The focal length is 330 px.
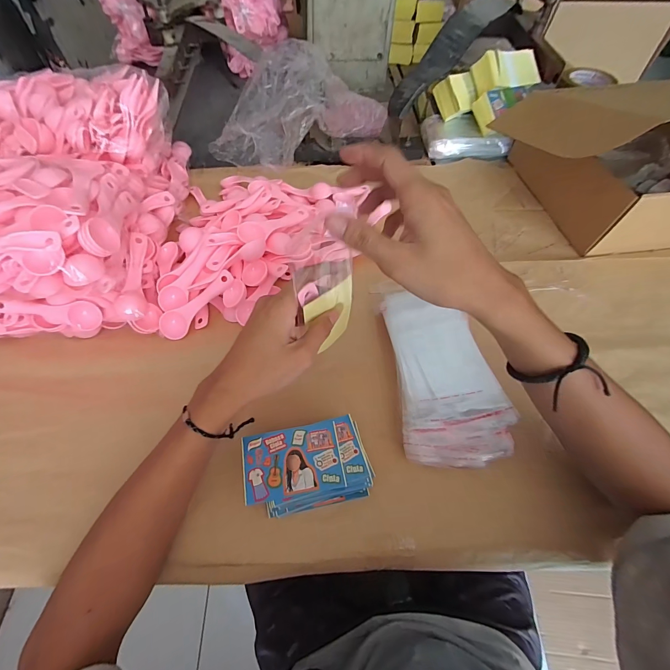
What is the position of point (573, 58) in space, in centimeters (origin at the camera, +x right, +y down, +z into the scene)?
(85.7, -99.8, 123.5)

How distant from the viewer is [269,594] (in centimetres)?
51.5

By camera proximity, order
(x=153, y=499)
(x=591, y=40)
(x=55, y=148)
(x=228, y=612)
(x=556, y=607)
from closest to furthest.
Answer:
(x=153, y=499)
(x=55, y=148)
(x=556, y=607)
(x=228, y=612)
(x=591, y=40)

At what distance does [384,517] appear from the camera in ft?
1.033

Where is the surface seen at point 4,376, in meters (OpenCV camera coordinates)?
(-0.405, 0.052, 0.377)

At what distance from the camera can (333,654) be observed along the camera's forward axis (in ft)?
1.581

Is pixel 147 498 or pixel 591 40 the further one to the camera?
pixel 591 40

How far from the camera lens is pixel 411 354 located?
378 millimetres

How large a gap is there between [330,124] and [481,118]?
276 millimetres

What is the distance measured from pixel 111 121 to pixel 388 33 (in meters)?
0.578

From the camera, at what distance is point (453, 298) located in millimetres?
233

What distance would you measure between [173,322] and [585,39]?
1.647 meters

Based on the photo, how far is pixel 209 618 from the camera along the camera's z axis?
0.963 metres

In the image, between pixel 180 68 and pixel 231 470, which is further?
pixel 180 68

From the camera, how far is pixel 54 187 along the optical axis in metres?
0.324

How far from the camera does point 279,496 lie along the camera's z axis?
11.45 inches

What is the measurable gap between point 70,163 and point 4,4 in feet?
4.015

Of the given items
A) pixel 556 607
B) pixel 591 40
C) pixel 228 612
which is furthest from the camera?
pixel 591 40

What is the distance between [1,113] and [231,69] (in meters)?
0.530

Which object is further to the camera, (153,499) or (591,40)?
(591,40)

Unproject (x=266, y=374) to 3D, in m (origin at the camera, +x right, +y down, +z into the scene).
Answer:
(-0.058, 0.033, 0.268)

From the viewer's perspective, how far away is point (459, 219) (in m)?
0.227

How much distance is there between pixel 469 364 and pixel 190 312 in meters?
0.339
